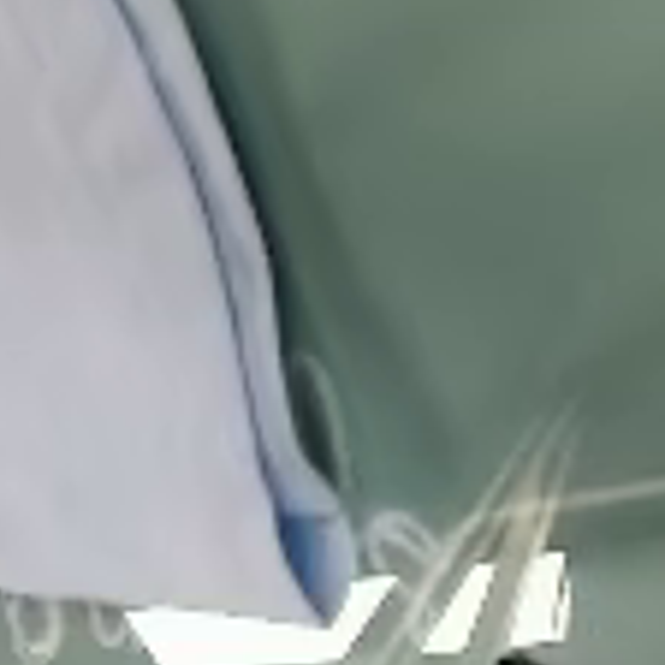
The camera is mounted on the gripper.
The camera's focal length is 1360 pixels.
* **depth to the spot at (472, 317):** 7 in
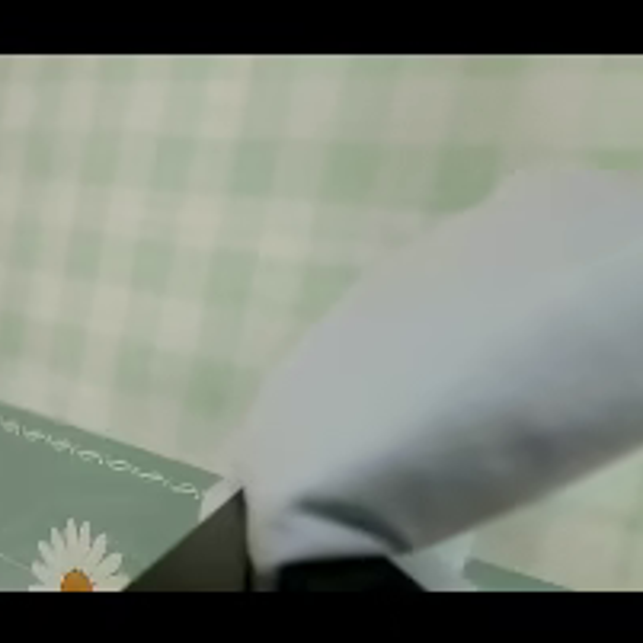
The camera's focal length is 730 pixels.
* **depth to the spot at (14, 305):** 25 in
